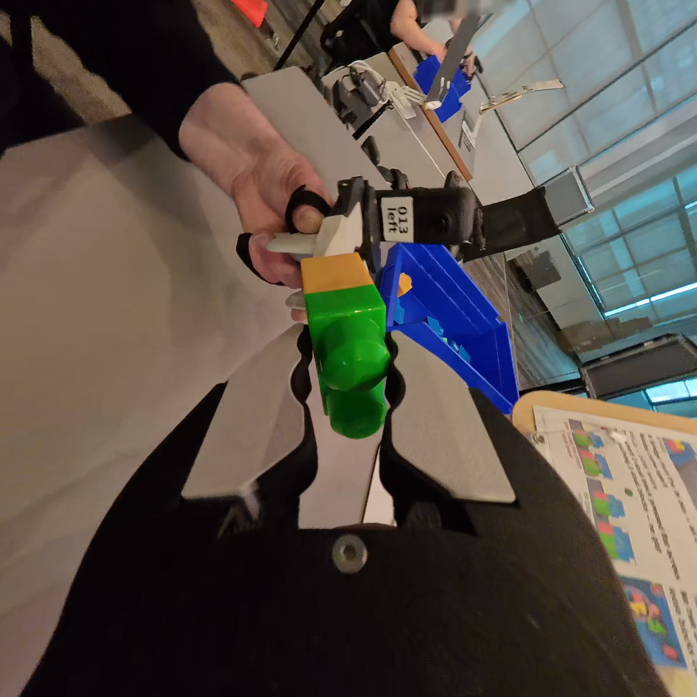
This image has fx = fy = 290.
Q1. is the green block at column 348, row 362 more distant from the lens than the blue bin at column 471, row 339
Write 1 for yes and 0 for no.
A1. 0

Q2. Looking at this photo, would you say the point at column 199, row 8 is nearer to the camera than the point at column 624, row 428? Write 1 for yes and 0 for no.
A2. 0

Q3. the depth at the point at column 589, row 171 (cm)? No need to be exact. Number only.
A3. 415

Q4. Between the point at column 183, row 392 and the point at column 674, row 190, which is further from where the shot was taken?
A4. point at column 674, row 190

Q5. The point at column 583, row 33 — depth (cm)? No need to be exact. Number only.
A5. 333

